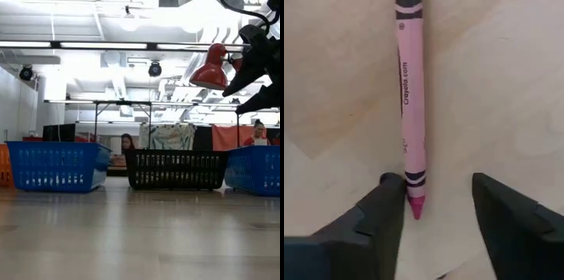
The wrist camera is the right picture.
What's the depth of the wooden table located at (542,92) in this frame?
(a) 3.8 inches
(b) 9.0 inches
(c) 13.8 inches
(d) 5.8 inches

(a)

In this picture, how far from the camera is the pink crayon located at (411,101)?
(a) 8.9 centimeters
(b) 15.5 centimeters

(a)

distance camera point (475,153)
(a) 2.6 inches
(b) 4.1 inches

(b)

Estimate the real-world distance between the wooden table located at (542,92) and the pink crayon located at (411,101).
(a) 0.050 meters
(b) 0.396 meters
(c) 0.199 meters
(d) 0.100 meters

(a)

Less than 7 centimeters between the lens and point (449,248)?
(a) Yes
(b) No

(b)

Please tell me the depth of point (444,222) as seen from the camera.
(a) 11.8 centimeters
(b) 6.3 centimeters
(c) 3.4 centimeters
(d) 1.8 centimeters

(a)

